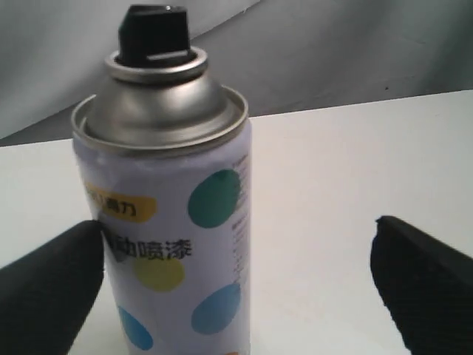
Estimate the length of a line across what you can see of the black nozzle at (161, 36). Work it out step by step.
Actual size ≈ 2.0 cm
Edge pixels: (119, 36), (188, 36)
Size in the image = 188 - 119 = 69 px
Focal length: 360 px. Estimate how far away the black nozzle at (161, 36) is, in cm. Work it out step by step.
Distance = focal length × actual size / size in the image = 360 × 2.0 / 69 = 10.4 cm
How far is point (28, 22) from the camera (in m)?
0.529
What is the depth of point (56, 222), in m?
0.267
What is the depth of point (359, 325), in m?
0.195
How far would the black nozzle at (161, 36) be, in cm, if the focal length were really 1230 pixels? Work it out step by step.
Distance = focal length × actual size / size in the image = 1230 × 2.0 / 69 = 35.7 cm
